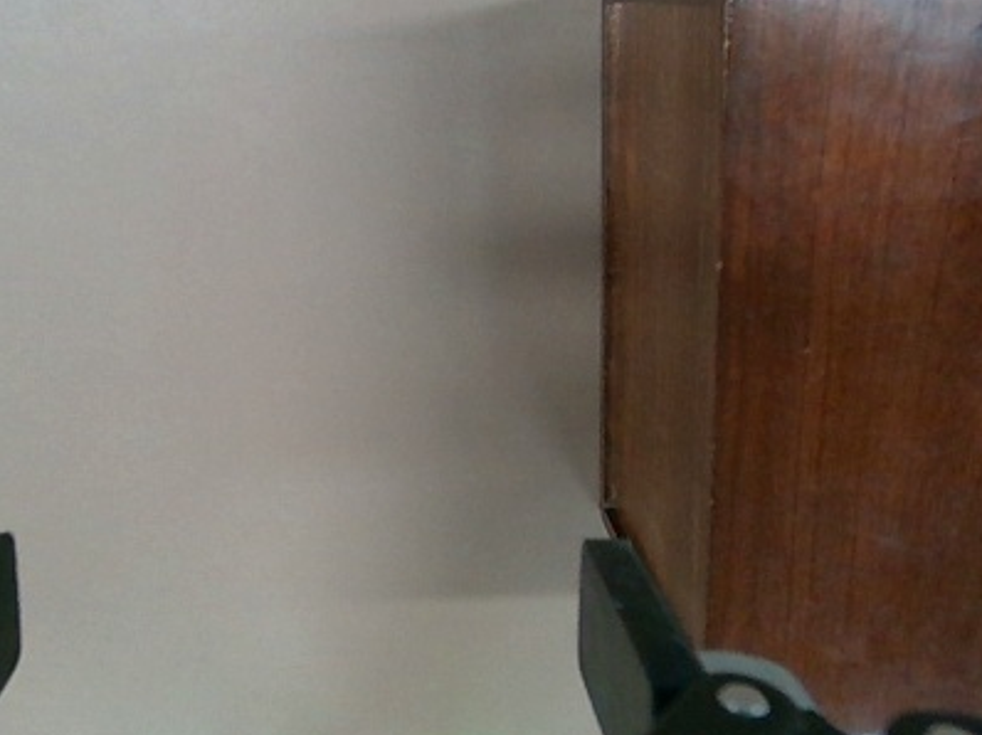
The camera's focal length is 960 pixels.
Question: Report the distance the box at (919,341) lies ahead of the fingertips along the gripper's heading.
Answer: 22.6 cm more.

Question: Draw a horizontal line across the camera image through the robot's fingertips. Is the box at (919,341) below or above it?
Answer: The box at (919,341) appears above the robot's fingertips in the camera image.

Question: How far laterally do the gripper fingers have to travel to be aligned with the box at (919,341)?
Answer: It's 24.0 cm right.

